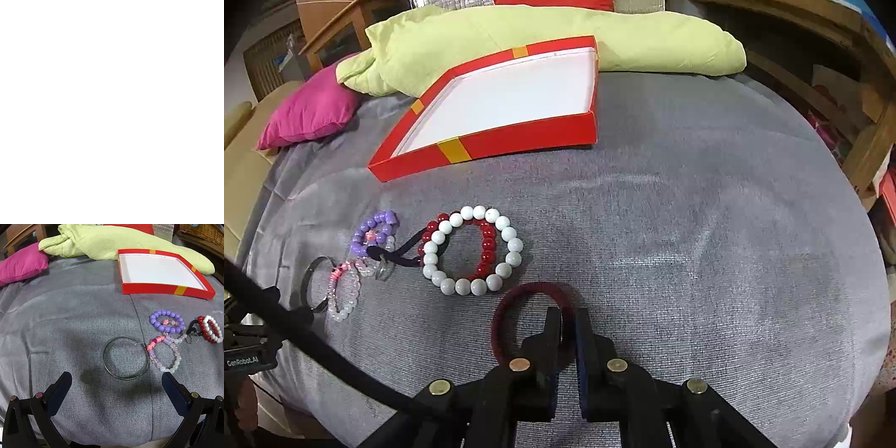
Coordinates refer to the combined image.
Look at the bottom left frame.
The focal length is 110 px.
Looking at the point at (57,353) and the point at (104,419), the one further back is the point at (57,353).
The camera sees the point at (101,284) at a depth of 24.2 cm.
The camera depth at the point at (141,318) is 17.0 cm.
The distance between the lens and the point at (118,260) is 26.1 cm.
The camera is separated from the point at (91,312) by 18.6 cm.
The real-world distance between the point at (103,259) and the point at (118,260) is approximately 13.7 cm.
